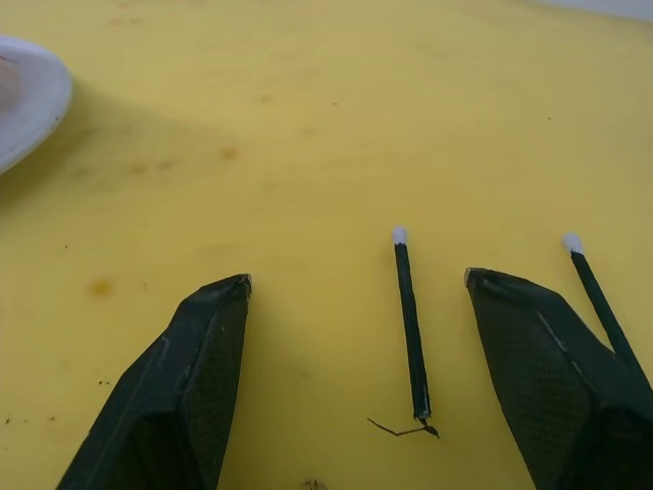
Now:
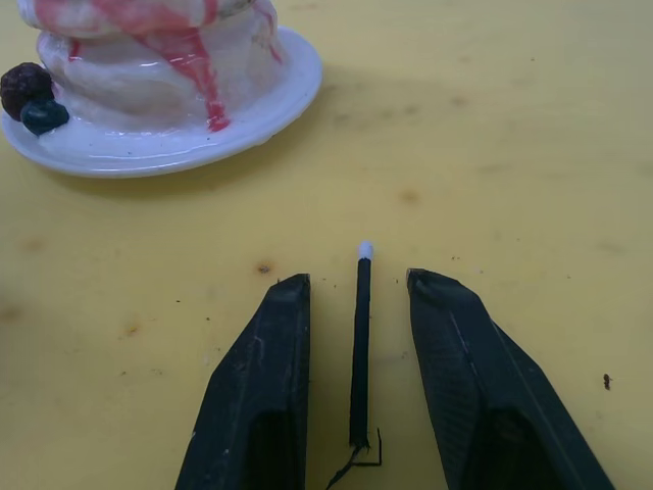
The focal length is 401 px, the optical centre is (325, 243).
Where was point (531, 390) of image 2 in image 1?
on the gripper
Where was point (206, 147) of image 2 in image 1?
out of view
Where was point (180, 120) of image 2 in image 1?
out of view
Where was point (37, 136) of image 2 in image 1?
out of view
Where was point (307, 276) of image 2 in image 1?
on the gripper
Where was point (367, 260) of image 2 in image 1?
moved
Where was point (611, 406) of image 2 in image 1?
out of view
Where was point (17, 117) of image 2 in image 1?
out of view
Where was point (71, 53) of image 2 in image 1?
out of view
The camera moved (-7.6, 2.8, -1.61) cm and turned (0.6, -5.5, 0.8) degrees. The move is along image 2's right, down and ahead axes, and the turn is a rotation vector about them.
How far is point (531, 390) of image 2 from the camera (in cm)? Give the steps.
In image 1: it moves with the camera, so can't triangulate
Estimated depth ≈ 6.2 cm
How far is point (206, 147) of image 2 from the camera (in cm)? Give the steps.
In image 1: out of view, so can't triangulate
Estimated depth ≈ 12.7 cm
